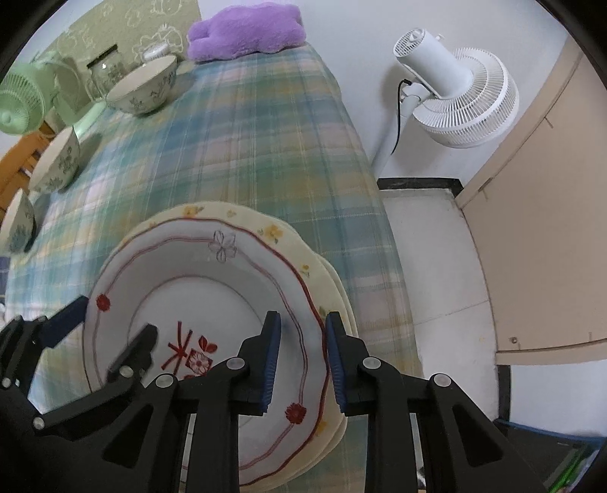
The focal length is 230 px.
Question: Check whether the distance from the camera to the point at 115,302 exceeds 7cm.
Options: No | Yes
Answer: Yes

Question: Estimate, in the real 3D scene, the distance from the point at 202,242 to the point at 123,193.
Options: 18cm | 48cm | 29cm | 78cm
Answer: 18cm

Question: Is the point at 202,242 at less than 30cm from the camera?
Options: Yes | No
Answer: Yes

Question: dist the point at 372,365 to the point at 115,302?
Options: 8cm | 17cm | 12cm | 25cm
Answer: 17cm

